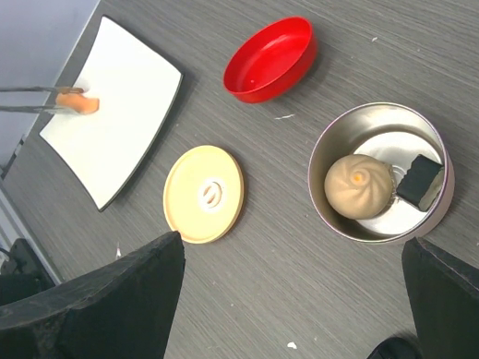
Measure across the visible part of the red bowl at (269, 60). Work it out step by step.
True size: about 11.1 cm
Edge pixels: (230, 92), (313, 30)
Size in the image = sqrt((313 - 230)^2 + (92 - 30)^2) = 104 px
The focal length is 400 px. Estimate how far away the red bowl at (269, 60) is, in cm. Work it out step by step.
Distance from the camera = focal length * true size / size in the image = 400 * 11.1 / 104 = 42.7 cm
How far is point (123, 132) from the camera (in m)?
0.545
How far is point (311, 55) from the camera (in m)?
0.396
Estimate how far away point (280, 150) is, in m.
0.440
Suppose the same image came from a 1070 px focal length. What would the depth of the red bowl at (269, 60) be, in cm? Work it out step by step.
Distance from the camera = focal length * true size / size in the image = 1070 * 11.1 / 104 = 114.2 cm
